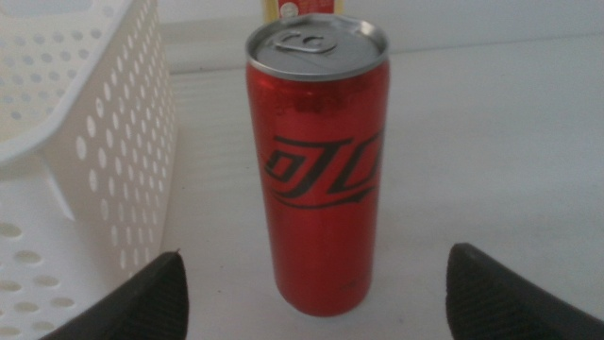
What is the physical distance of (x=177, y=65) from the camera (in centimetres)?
49.5

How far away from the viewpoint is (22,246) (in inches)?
6.34

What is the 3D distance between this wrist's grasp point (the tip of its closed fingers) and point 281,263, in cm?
10.3

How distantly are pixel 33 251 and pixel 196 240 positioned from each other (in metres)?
0.13

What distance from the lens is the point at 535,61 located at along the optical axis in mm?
477

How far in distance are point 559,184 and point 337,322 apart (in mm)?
200

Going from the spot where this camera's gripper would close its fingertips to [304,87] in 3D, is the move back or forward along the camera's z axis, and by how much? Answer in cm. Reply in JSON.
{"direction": "forward", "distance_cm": 2.7}

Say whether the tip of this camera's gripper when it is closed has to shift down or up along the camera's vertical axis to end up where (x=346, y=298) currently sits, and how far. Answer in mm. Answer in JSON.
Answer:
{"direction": "down", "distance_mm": 38}

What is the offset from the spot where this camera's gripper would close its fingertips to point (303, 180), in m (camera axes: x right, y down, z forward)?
(-0.005, -0.025, 0.049)

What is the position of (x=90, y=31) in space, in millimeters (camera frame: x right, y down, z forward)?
(-176, -114, 348)

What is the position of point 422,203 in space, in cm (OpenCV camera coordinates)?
(8.3, 2.3, 30.9)

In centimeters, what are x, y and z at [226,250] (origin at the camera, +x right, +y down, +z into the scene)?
(-5.3, 5.2, 28.5)

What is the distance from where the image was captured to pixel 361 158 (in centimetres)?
16.7

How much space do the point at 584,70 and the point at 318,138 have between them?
1.412 feet

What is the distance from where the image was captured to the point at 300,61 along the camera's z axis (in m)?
0.15

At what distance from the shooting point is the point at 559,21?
1.662ft

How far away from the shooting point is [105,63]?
0.19 metres

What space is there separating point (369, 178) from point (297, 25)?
70mm

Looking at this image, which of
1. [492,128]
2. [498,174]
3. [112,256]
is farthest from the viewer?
[492,128]

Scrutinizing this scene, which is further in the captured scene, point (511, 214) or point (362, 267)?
point (511, 214)

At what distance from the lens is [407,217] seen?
299 mm

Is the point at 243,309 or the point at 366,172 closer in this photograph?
the point at 366,172

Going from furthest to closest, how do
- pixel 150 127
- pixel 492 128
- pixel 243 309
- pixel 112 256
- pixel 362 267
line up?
pixel 492 128 > pixel 150 127 > pixel 243 309 > pixel 362 267 > pixel 112 256

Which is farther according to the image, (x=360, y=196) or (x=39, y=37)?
(x=39, y=37)

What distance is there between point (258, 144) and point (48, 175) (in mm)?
76

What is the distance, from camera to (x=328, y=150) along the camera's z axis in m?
0.16

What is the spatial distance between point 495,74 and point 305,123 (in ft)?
1.24
